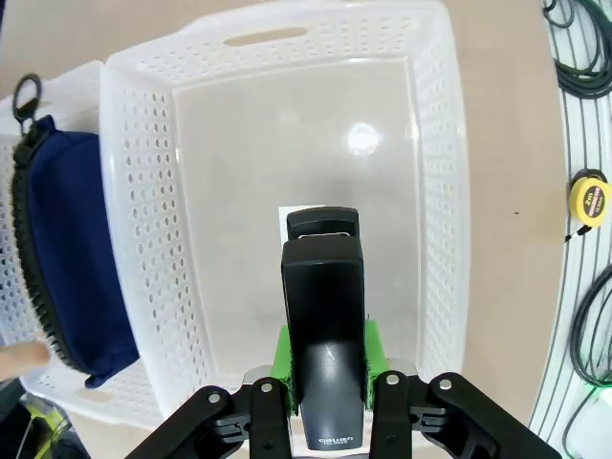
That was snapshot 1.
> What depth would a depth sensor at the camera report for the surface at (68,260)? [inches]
About 8.7 in
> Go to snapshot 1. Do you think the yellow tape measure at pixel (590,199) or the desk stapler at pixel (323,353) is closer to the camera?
The desk stapler
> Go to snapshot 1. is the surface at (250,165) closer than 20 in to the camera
Yes
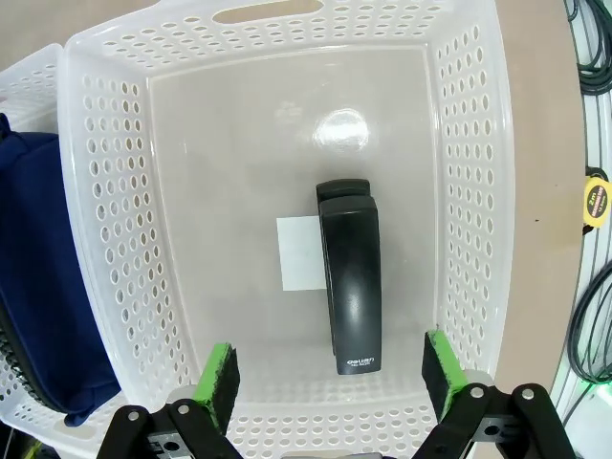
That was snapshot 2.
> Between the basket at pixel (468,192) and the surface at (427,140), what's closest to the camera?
The basket at pixel (468,192)
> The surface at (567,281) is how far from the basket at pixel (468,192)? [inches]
About 6.0 in
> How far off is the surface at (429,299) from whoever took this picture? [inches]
About 9.6 in
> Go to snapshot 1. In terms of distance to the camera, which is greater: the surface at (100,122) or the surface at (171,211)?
The surface at (171,211)
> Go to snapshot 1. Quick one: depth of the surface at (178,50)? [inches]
About 7.3 in
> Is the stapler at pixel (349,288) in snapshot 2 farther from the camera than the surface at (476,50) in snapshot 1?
No
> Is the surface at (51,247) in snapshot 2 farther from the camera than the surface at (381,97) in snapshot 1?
No
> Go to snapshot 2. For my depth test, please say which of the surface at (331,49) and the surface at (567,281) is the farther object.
The surface at (567,281)
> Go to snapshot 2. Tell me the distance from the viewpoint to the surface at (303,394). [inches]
About 10.5 in
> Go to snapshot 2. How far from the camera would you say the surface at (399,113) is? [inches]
About 8.2 in
